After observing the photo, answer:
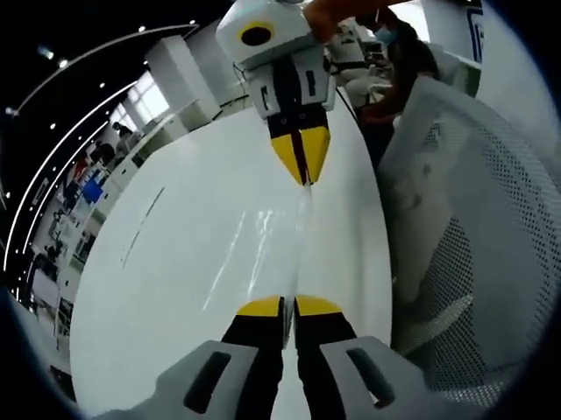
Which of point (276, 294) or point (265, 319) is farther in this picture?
point (276, 294)

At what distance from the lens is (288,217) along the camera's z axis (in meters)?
0.267

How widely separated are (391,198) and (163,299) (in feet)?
1.307

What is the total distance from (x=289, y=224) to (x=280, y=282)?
0.272 ft

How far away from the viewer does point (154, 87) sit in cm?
316.5

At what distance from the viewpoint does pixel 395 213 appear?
0.217 m

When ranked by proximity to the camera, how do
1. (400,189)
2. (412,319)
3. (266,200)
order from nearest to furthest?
(412,319), (400,189), (266,200)

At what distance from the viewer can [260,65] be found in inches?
5.47

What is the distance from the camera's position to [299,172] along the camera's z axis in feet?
0.530

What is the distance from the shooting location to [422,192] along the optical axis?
0.567ft

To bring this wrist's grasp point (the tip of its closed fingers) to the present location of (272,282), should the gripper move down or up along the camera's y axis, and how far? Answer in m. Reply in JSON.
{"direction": "down", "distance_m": 0.036}

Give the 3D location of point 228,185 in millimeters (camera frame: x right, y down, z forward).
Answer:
(-119, -54, 373)

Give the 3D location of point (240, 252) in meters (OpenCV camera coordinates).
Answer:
(-0.064, 0.060, 0.256)

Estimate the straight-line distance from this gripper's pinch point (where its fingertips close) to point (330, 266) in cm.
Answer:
9.5

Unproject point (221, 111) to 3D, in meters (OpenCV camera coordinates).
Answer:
(-1.604, -2.485, 3.967)

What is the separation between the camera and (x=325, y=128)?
0.465 ft

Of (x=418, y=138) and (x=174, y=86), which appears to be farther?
(x=174, y=86)

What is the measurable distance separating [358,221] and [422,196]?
3.53 inches

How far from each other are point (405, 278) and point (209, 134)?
2.552 feet

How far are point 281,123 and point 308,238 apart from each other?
0.143 metres

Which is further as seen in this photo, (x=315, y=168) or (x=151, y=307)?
(x=151, y=307)

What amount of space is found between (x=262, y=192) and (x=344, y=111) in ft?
1.063

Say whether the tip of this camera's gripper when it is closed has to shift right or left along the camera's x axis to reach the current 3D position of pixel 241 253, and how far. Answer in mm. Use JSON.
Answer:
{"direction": "left", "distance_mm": 60}

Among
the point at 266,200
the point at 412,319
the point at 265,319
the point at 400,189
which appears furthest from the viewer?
the point at 266,200

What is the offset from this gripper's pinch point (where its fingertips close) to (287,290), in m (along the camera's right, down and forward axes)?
(0.004, 0.041, 0.076)

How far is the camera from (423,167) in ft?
0.555

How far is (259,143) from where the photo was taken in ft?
1.465
